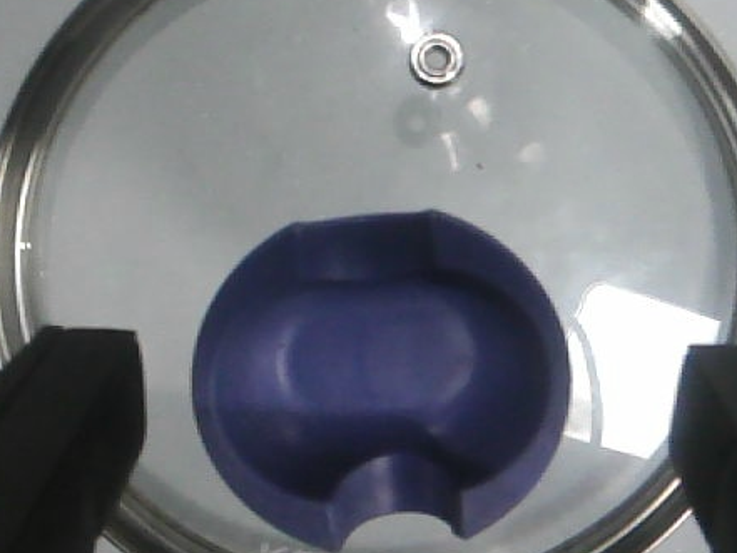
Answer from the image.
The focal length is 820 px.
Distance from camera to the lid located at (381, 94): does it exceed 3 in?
yes

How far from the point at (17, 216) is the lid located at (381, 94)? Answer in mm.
approx. 83 mm

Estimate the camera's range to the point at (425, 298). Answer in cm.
approx. 13.5 cm

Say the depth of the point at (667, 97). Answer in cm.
approx. 17.4 cm

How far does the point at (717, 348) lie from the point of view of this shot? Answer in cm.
approx. 10.0 cm

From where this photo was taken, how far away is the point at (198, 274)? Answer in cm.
approx. 18.9 cm

